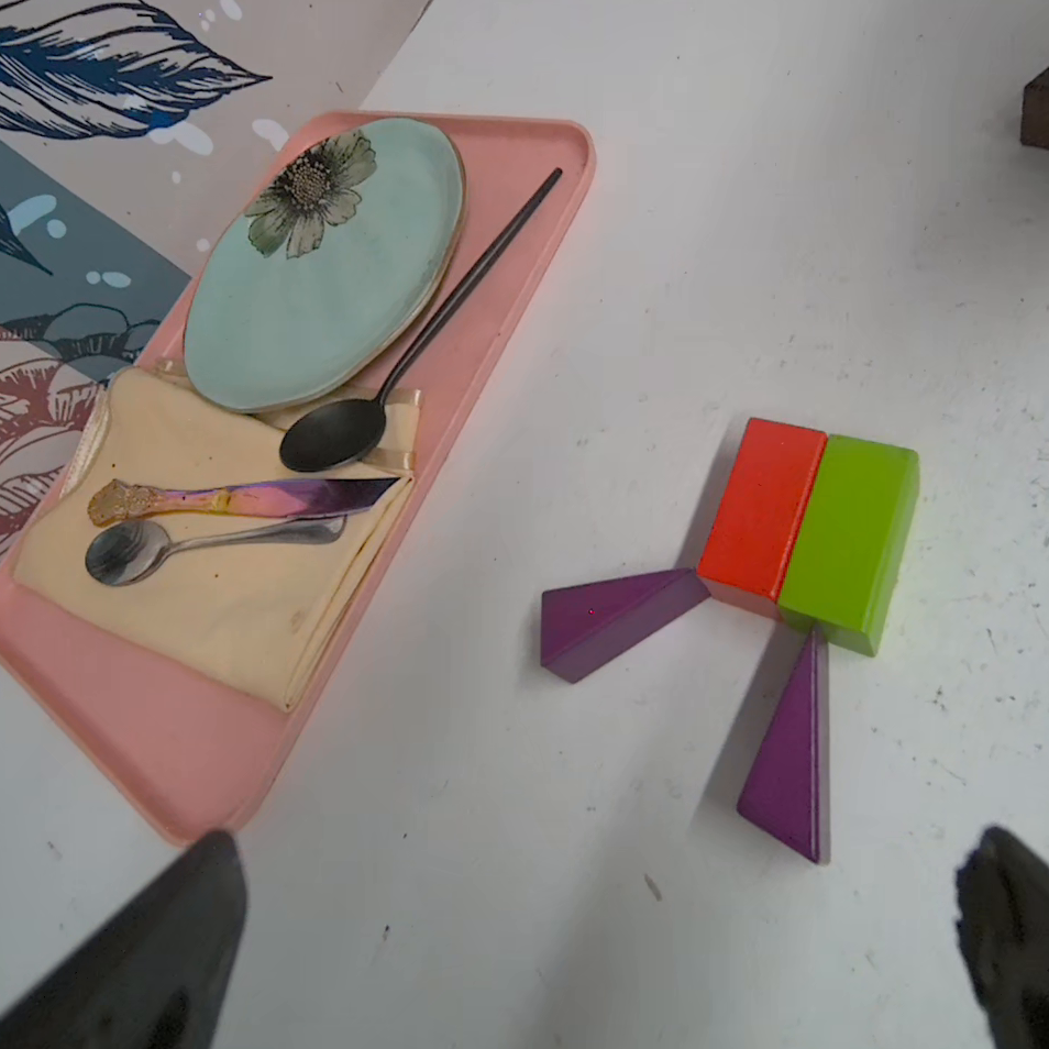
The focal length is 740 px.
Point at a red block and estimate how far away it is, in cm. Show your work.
Position in the image: (747, 555)
Edges: (734, 602), (784, 424)
Size in pixels = √((784 − 734)² + (602 − 424)²) = 185 px
Physical size ≈ 6.2 cm
Distance from the camera = focal length × physical size ÷ size in pixels = 740 × 6.2 ÷ 185 = 24.8 cm
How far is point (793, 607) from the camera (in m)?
0.238
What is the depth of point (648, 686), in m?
0.276
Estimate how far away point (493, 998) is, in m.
0.250
